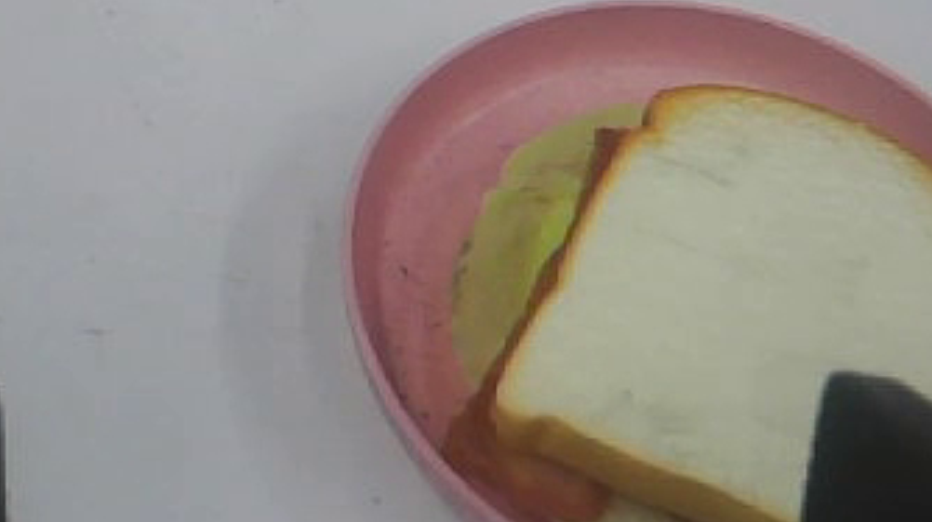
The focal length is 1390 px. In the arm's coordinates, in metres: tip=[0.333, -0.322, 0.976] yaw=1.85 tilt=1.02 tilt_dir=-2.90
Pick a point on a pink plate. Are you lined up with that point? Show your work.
Pink plate: pixel (548, 71)
Where the gripper would land if it went straight down: below the image
Error right in the image ≈ 0.070 m
Error up in the image ≈ 0.243 m
Image right, in the arm's axes = (cos(yaw), sin(yaw)) = (cos(1.85), sin(1.85)) = (-0.276, 0.961)
Image up, in the arm's axes = (-sin(yaw), cos(yaw)) = (-0.961, -0.276)
Move = error right * image right + error up * image up = 0.070 * (-0.276, 0.961) + 0.243 * (-0.961, -0.276) = (-0.253, 0.000) m
Target = tip + move = (0.333, -0.322) + (-0.253, 0.000) = (0.080, -0.322) m
Length of the move = sqrt((-0.253)^2 + 0.000^2) = 0.253 m
Lined up (within 0.02 m)? 0.253 >= 0.02, so no
